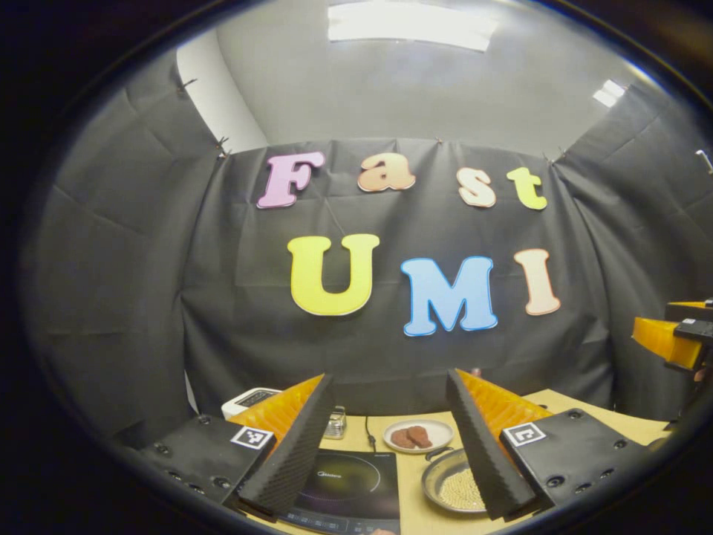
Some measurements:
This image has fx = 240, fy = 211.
Q: How far does the camera sit from the spot at <460, 409>?
A: It's about 97 mm away.
Q: dist the spot at <400, 176> to the spot at <272, 204>?
A: Looks like 628 mm.
Q: Tell me the distance between the camera and the spot at <534, 414>.
A: 63 mm.
Q: Checking: how far is the spot at <400, 176> from my camera right now?
A: Looks like 1059 mm.
Q: Let me check the distance from the spot at <460, 409> to the spot at <313, 281>.
A: Just about 800 mm.
Q: Estimate the real-world distance between the spot at <534, 414> and the spot at <283, 153>.
A: My estimate is 1514 mm.
